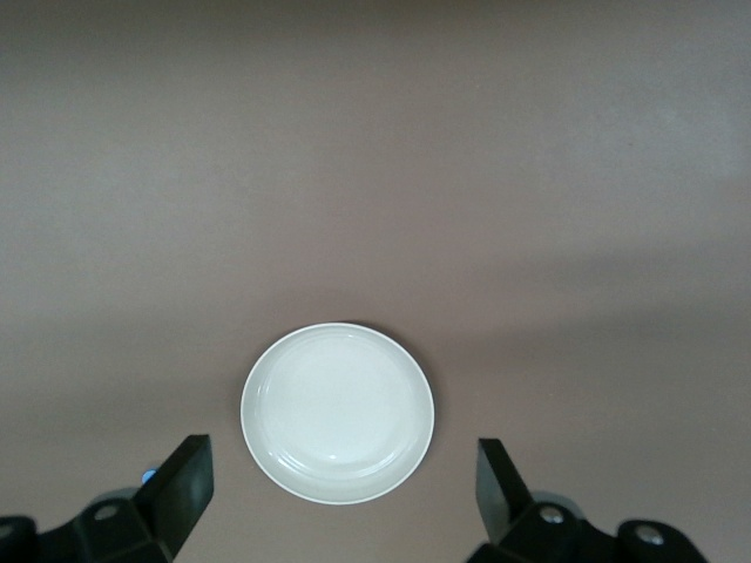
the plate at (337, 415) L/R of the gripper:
left
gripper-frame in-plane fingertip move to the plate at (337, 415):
left by 3.0 centimeters, down by 11.6 centimeters
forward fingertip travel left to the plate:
30.5 centimeters
